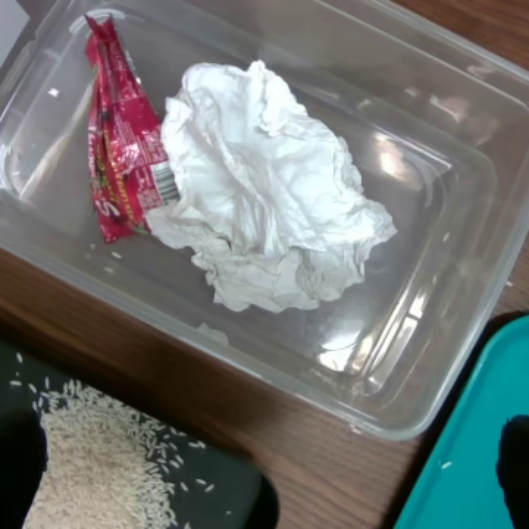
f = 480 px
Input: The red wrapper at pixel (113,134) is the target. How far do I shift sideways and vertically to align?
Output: Left: 100 mm, up: 15 mm
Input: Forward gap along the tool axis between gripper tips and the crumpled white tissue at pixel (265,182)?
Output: Approx. 214 mm
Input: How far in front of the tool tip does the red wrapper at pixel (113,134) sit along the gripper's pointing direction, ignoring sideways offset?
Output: Approx. 235 mm
